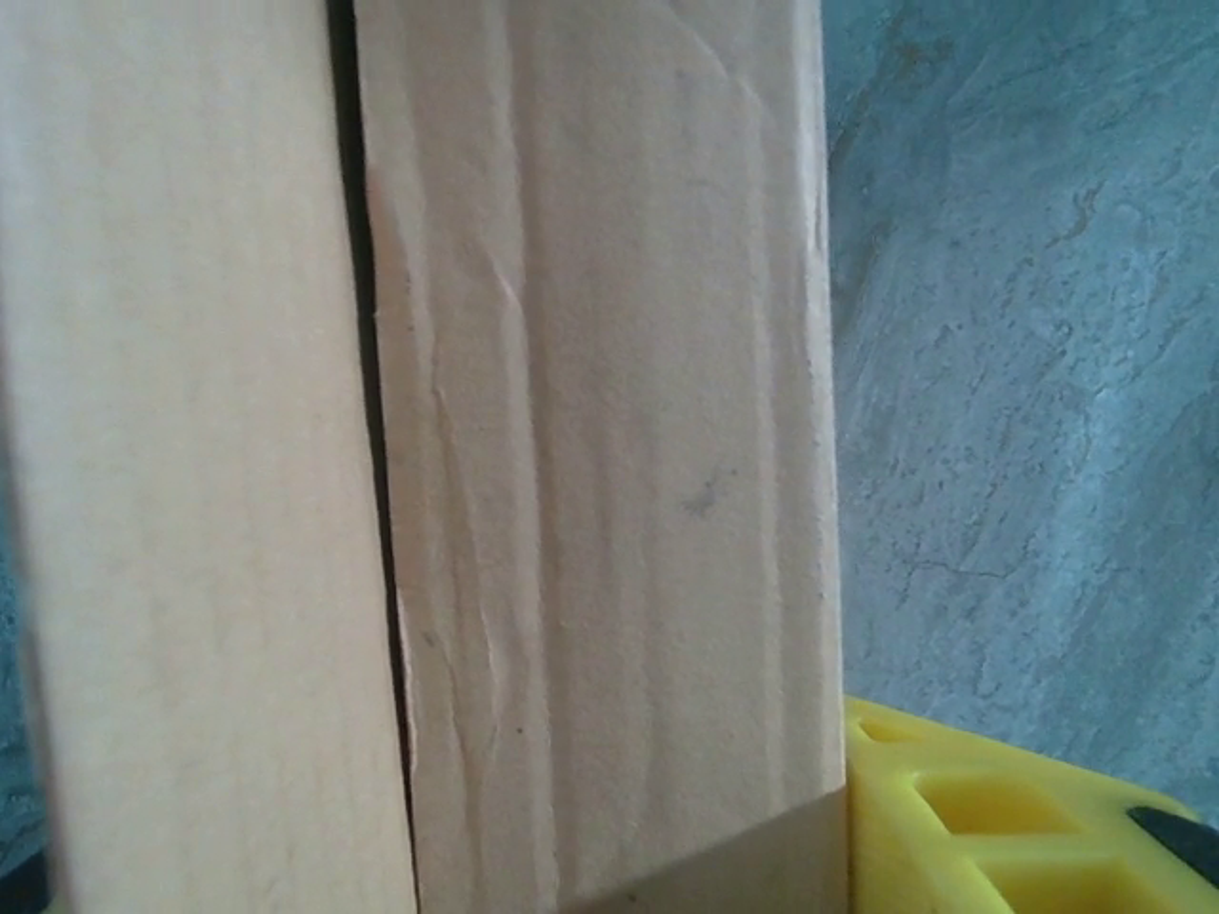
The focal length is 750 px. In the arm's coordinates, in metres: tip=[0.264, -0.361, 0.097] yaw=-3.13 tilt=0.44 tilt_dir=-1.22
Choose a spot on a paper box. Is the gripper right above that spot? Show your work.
Paper box: pixel (610, 476)
Where the gripper would land: (629, 739)
Offset right in the image ≈ 0.003 m
Offset up in the image ≈ 0.035 m
Image right, in the arm's axes = (cos(yaw), sin(yaw)) = (cos(-3.13), sin(-3.13)) = (-1.000, -0.012)
Image up, in the arm's axes = (-sin(yaw), cos(yaw)) = (0.012, -1.000)
Move = offset right × image right + offset up × image up = 0.003 × (-1.000, -0.012) + 0.035 × (0.012, -1.000) = (-0.003, -0.035) m
Target = tip + move = (0.264, -0.361) + (-0.003, -0.035) = (0.261, -0.396) m
Distance to move = √((-0.003)² + (-0.035)²) = 0.035 m
Lined up (within 0.02 m)? 0.035 ≥ 0.02, so no
